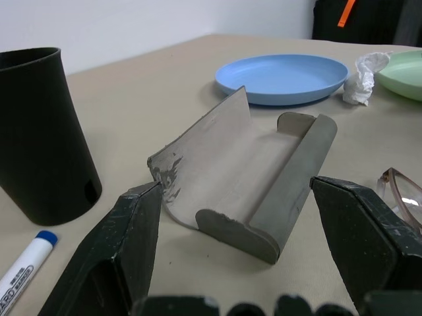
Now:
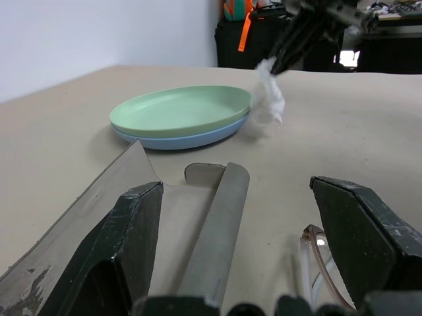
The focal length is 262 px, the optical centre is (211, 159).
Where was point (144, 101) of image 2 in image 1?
[241, 65]
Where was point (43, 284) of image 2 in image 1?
[178, 167]
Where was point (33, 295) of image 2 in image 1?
[172, 171]
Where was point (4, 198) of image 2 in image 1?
[134, 126]
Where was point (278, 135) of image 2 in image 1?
[371, 103]
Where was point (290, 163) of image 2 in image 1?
[379, 127]
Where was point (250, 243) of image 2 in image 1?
hidden
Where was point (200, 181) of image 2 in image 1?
[290, 129]
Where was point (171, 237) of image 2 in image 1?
[261, 165]
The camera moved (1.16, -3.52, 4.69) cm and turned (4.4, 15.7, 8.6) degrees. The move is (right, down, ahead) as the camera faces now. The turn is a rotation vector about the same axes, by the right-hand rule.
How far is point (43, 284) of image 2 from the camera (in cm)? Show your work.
Match in image 1: (178, 167)
Lens distortion: small
Without the rotation = (178, 167) rotated by (-4.4, -15.7, -8.6) degrees = (104, 200)
Disparity in y = 200 − 284 = -84 px
Pixels from centre = 200 − 159 = 41 px
Depth = (focal length × move down − pixels from centre × move ahead) / disparity = (262 × (-3.52) − 41 × 4.69) / (-84) = (-922.24 − 192.29) / (-84) = -1114.53 / (-84) = 13.3 cm
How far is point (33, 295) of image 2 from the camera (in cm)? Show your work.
Match in image 1: (172, 171)
Lens distortion: small
Without the rotation = (172, 171) rotated by (-4.4, -15.7, -8.6) degrees = (97, 205)
Disparity in y = 205 − 295 = -90 px
Pixels from centre = 205 − 159 = 46 px
Depth = (focal length × move down − pixels from centre × move ahead) / disparity = (262 × (-3.52) − 46 × 4.69) / (-90) = (-922.24 − 215.74) / (-90) = -1137.98 / (-90) = 12.6 cm
